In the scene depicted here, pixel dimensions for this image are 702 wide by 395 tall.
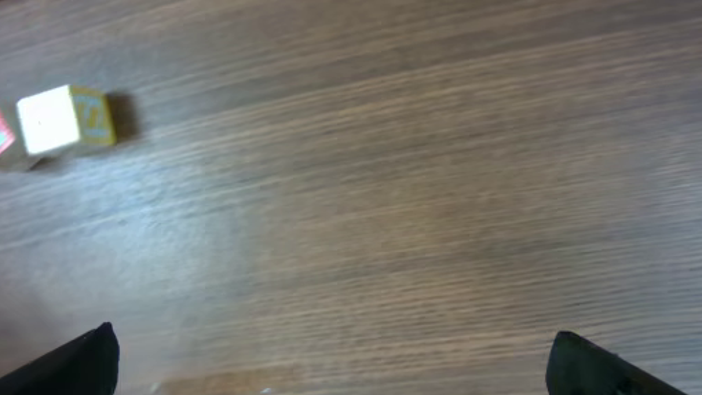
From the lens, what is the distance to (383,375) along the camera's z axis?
0.238m

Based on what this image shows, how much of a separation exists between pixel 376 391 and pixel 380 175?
114 mm

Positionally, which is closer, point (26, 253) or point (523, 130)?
point (523, 130)

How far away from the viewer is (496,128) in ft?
0.745

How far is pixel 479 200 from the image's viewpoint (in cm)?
22.9

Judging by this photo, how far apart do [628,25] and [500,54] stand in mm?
61

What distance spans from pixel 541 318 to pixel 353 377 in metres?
0.102

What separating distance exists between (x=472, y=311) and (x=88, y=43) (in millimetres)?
259

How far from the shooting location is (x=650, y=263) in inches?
8.76

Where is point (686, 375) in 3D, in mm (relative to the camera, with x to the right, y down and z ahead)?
(162, 86, 223)

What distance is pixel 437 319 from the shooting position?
0.234 meters

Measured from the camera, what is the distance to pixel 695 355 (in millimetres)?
222

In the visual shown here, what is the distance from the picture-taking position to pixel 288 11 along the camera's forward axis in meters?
0.235

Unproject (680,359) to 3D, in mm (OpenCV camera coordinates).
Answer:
(160, 79, 223)

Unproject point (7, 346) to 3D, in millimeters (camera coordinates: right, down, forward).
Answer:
(-207, 90, 260)

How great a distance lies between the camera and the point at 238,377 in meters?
0.246

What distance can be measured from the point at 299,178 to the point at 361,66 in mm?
67

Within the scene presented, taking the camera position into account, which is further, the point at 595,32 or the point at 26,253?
the point at 26,253

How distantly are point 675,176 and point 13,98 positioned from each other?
361 millimetres

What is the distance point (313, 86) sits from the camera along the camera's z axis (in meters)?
0.235

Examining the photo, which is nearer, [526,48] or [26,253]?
[526,48]
